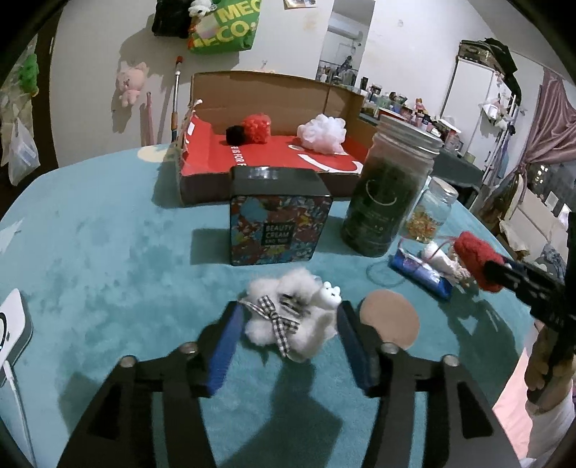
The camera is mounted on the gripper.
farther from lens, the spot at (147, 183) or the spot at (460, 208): The spot at (460, 208)
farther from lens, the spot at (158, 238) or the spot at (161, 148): The spot at (161, 148)
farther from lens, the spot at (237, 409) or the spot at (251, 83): The spot at (251, 83)
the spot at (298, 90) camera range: 37 cm
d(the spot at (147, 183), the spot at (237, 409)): 27 cm
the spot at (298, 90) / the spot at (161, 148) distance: 29 cm
